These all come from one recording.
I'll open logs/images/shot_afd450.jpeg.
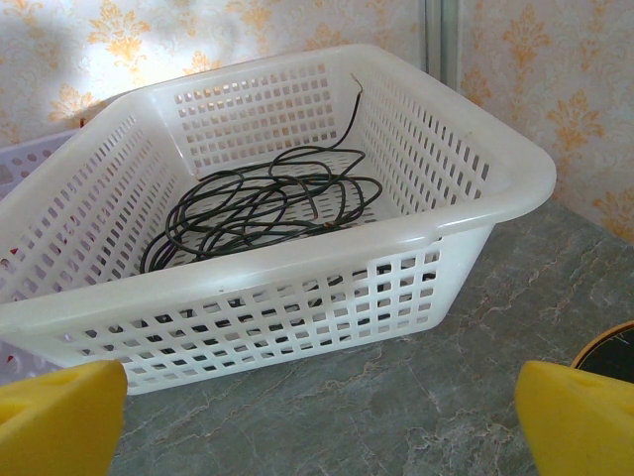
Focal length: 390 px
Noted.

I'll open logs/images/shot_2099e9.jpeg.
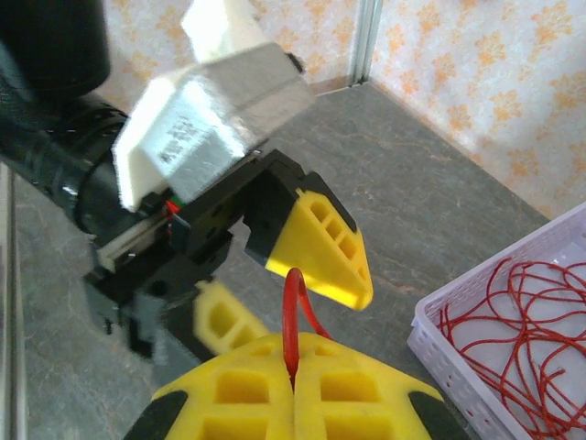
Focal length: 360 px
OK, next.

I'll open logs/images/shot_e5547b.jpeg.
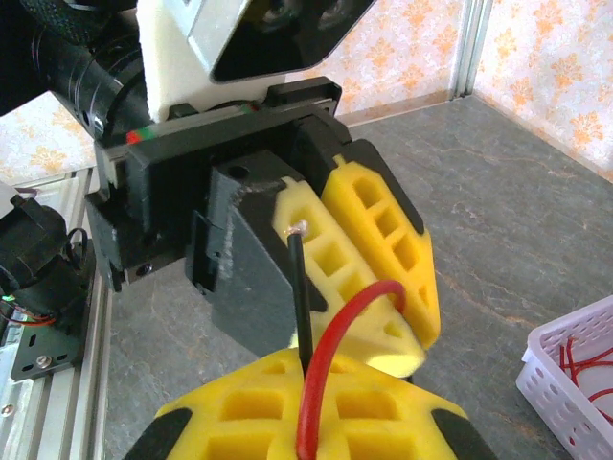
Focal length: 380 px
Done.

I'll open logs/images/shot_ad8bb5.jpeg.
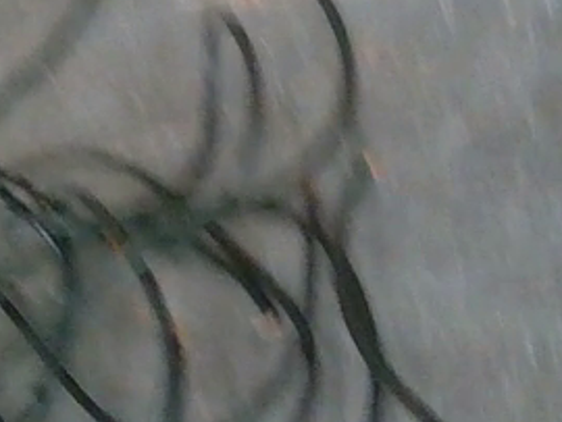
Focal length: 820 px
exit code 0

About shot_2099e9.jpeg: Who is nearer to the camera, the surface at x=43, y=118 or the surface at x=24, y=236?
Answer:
surface at x=43, y=118
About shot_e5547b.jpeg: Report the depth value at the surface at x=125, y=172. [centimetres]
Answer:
10.2
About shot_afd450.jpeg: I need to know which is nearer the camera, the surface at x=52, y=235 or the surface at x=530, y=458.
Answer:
surface at x=530, y=458
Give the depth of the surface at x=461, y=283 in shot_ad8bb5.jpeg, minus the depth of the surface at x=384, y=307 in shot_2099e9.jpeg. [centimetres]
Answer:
-24.2
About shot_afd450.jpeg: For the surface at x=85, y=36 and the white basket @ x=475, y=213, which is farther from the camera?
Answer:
surface at x=85, y=36
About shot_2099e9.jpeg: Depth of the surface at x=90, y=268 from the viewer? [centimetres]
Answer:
46.1
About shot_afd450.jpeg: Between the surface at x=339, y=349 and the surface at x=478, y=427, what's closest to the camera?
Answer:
surface at x=478, y=427
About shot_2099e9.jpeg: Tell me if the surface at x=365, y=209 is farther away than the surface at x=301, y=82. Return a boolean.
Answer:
true
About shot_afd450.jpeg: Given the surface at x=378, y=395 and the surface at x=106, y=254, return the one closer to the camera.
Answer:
surface at x=378, y=395
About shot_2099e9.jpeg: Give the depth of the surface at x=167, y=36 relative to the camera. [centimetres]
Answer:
61.6
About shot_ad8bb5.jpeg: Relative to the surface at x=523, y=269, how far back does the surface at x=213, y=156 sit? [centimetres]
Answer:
4.3
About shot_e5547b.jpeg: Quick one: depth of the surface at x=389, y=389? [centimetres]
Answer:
7.0
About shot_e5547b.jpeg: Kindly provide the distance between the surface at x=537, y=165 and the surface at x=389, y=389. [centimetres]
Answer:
62.5
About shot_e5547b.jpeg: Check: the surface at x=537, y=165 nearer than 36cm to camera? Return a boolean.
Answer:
false
